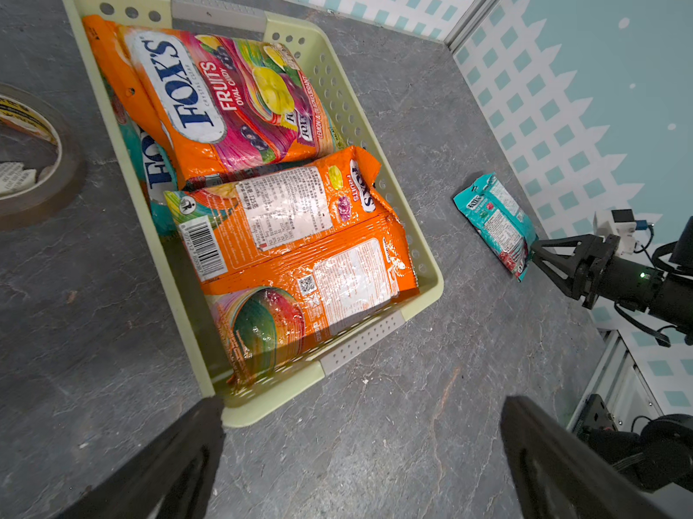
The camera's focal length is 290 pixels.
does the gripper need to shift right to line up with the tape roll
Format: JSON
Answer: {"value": false}
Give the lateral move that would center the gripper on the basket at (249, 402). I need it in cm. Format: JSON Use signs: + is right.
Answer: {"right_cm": -6.1}
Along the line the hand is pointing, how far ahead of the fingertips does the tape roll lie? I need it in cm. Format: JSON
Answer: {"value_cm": 11.7}
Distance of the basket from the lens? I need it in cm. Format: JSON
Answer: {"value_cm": 16.2}
